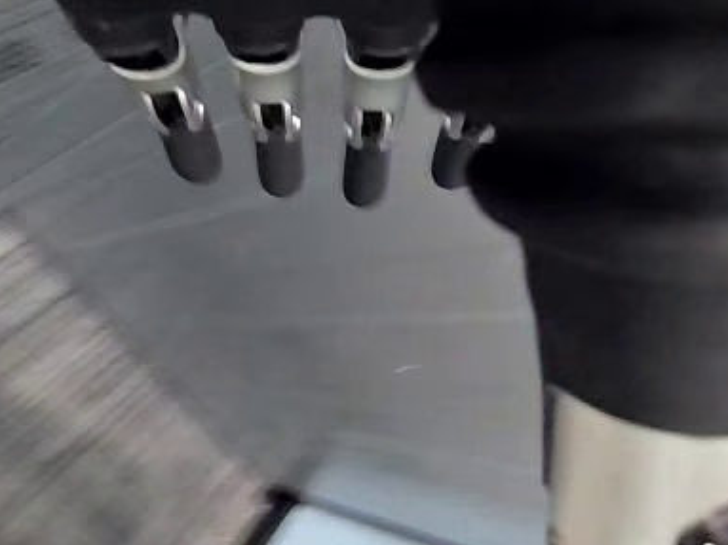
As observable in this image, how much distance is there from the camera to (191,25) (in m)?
0.184

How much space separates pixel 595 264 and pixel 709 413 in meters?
0.027

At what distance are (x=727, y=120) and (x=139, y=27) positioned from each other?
6.9cm

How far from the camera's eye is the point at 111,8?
6.1cm

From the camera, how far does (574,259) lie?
6.3cm

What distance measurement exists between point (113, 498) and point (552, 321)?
26.89 inches

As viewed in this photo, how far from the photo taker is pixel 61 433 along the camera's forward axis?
1.959 feet

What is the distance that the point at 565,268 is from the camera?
68 millimetres

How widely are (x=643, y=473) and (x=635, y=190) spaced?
2.17 inches

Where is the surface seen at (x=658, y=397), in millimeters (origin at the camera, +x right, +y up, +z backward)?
(37, -16, -72)

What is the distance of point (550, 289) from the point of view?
0.241 ft

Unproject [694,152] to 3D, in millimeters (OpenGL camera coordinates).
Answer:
(24, 9, -44)

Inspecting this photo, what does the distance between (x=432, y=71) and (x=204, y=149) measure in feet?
0.328

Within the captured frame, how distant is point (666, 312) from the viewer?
0.208 feet

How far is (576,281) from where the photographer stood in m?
0.068

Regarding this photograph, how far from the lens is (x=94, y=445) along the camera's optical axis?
0.621 meters

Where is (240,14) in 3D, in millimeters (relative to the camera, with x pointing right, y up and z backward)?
(-13, 26, -59)
